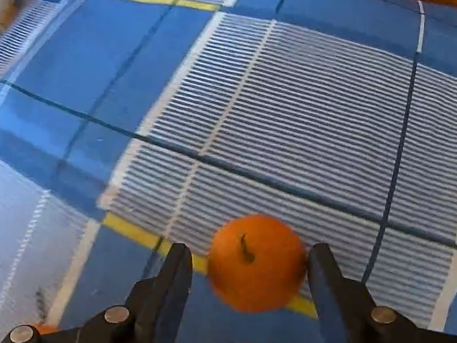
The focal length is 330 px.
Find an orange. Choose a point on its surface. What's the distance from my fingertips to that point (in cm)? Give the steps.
Where the fingertips would meet: pixel (252, 254), depth: about 12.9 cm
Orange: pixel (257, 257), depth: about 10.7 cm
Ahead = object depth - fingertip depth = 10.7 - 12.9 = -2.2 cm
Right of the fingertips: about 0.2 cm
Down from the fingertips: about -0.5 cm
Distance = sqrt(ahead^2 + right^2 + down^2) = sqrt((-2.2)^2 + 0.2^2 + (-0.5)^2) = 2.3 cm
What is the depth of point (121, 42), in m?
0.210
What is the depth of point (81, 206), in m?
0.161
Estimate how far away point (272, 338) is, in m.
0.129
